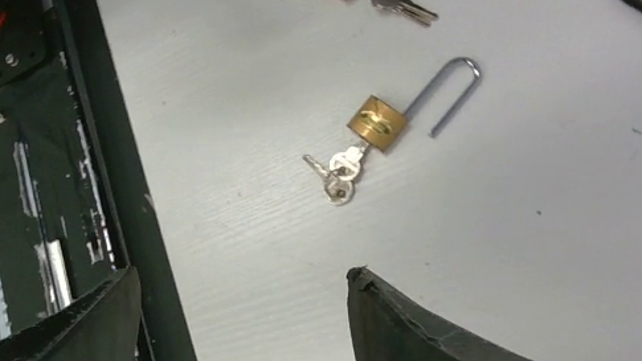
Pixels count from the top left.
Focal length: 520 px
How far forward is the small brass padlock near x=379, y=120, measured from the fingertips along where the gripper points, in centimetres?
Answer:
Looks like 17.7 centimetres.
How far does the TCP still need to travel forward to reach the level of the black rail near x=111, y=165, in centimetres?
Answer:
Estimated 21.9 centimetres.
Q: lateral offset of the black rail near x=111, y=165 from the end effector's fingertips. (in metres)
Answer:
I'd say 0.110 metres to the left.
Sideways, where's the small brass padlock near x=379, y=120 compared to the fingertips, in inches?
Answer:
Approximately 3.4 inches to the right.
